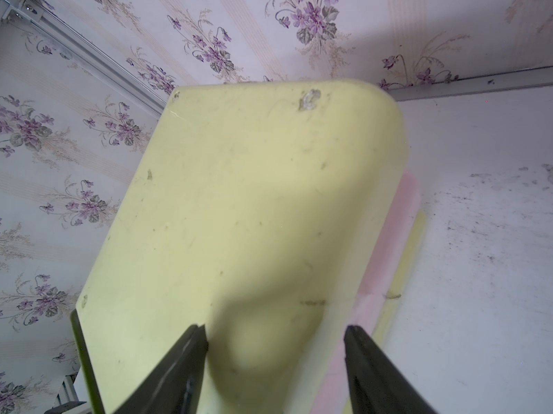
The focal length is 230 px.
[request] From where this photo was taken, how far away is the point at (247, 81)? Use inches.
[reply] ~18.4 inches
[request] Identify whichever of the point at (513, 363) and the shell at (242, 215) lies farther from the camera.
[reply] the point at (513, 363)
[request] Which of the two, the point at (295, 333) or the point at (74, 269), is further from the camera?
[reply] the point at (74, 269)
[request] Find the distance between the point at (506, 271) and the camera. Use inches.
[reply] ~8.8 inches
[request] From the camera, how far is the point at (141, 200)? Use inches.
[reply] ~7.0 inches
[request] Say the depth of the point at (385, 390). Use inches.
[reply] ~2.7 inches
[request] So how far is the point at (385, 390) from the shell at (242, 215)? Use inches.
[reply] ~3.1 inches
